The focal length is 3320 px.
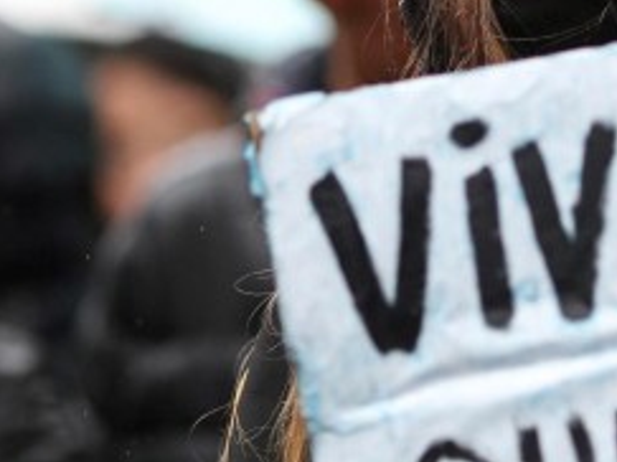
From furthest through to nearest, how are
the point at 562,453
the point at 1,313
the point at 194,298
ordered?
the point at 1,313 → the point at 194,298 → the point at 562,453

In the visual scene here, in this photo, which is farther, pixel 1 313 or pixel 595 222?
pixel 1 313

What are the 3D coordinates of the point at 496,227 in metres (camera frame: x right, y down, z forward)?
(0.16, 0.00, 2.85)

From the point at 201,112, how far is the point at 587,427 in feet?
20.0

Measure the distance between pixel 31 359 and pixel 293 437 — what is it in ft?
6.86

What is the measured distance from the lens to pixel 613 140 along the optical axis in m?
2.88

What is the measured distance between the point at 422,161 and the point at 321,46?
3.48 meters

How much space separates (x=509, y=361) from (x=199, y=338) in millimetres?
3197

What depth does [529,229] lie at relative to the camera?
285cm

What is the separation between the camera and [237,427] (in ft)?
10.8

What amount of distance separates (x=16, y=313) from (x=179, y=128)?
4.13ft

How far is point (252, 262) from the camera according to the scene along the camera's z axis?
232 inches

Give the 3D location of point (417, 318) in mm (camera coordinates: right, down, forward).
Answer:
(94, 75, 2847)

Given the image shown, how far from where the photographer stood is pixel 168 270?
20.1 ft

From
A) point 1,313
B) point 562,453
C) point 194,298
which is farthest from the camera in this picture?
point 1,313

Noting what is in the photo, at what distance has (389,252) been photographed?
2.85 metres

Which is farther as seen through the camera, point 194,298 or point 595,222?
point 194,298

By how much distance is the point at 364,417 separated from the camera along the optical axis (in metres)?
2.83

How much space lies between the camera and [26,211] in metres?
7.79

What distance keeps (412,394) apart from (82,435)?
2400 millimetres

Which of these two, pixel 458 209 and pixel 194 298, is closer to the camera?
pixel 458 209

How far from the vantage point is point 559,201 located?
286 centimetres

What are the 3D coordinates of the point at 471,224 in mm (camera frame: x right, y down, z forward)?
(140, -6, 2855)
